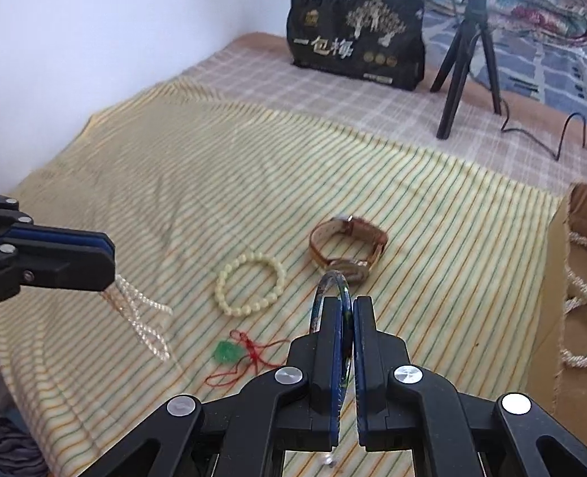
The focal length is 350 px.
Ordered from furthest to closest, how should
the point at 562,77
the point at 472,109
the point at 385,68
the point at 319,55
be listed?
the point at 562,77 → the point at 319,55 → the point at 385,68 → the point at 472,109

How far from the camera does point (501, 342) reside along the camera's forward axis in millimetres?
217

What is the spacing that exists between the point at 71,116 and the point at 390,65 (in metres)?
0.514

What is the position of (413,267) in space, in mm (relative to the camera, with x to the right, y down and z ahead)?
(98, 25, 272)

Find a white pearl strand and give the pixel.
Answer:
[135, 321]

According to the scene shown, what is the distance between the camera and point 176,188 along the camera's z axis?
36.7 cm

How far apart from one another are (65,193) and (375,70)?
48.4 cm

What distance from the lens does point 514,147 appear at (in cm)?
36.8

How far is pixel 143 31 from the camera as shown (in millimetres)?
483

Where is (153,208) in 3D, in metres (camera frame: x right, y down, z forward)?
(-0.151, -0.029, 0.351)

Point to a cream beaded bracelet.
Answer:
(247, 290)

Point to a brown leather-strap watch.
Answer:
[347, 251]

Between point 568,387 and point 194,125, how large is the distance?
50.4 cm

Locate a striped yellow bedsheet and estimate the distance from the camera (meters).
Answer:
(252, 180), 0.363 meters

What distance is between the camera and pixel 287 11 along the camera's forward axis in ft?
2.365

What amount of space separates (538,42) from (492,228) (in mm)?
925

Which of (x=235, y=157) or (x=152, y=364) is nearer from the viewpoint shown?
(x=152, y=364)

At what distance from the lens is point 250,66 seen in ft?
1.882

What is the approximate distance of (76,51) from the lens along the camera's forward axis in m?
0.406

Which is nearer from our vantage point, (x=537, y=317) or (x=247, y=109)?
(x=537, y=317)

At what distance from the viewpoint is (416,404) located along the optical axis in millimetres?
69
